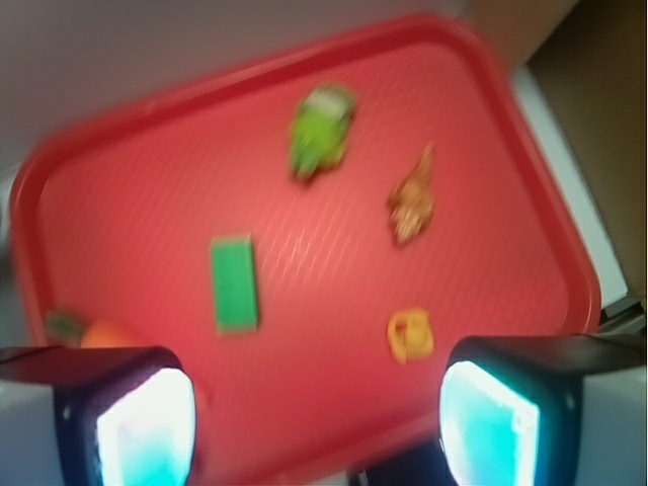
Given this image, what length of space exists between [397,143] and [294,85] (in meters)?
0.098

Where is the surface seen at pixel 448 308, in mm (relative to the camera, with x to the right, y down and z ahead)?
(105, 45, 249)

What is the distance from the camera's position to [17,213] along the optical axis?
25.6 cm

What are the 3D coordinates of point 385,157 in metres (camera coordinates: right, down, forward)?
(0.062, -0.072, 0.266)

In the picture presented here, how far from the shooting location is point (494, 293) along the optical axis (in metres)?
0.250

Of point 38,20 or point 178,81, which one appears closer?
point 38,20

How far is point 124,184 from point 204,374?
6.49 inches

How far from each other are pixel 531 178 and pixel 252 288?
0.231 m

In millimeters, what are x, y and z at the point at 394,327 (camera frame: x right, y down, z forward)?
(63, 58, 243)

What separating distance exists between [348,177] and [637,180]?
0.711 feet

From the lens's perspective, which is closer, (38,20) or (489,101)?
(38,20)

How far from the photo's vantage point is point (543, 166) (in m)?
0.246

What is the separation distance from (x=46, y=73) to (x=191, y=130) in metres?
0.112

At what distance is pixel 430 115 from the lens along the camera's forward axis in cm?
26.9

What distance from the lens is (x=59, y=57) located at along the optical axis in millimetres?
216

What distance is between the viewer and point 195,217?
0.864 feet

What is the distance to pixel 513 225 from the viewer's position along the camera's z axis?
25.6cm

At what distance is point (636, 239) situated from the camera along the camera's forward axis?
0.779 feet

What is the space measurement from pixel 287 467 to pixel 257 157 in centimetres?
23.5

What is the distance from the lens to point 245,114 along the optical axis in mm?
273
